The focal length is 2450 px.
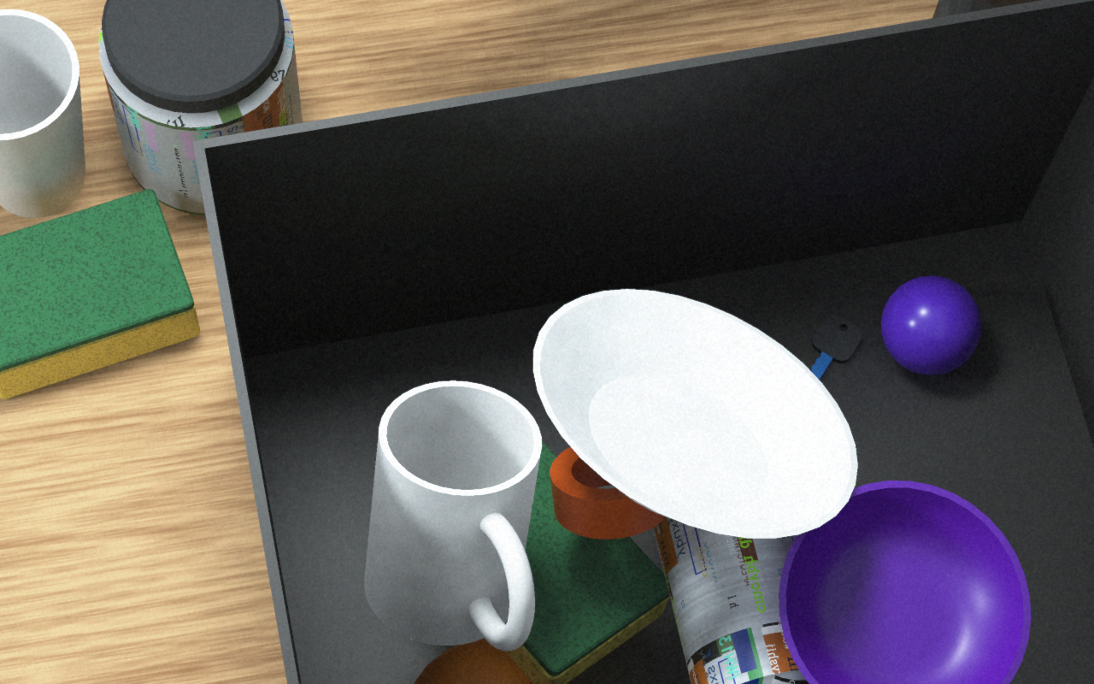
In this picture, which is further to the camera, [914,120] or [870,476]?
[870,476]

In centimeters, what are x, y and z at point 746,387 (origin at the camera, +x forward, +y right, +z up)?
(105.5, 8.6, -2.0)

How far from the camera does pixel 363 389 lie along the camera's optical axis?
117.6cm

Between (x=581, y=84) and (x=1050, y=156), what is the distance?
10.94 inches

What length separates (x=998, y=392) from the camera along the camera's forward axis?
118.9 centimetres

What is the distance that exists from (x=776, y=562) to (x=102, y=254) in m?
0.361

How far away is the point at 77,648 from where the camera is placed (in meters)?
1.124

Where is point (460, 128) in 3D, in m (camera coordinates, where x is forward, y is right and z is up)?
(1.011, -0.036, 0.088)

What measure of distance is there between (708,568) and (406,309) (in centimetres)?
22.7

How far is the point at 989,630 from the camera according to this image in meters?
1.011

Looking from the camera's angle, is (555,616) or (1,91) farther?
(1,91)

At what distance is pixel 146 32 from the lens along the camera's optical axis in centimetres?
111.7

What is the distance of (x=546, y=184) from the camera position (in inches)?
42.34

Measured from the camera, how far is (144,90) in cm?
110.7

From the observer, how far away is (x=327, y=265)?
1.105m

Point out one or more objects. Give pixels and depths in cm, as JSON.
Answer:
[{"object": "key", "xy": [834, 343], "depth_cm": 119.2}, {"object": "jar", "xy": [194, 82], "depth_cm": 110.8}]

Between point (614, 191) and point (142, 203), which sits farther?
point (142, 203)

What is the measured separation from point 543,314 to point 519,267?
51 mm
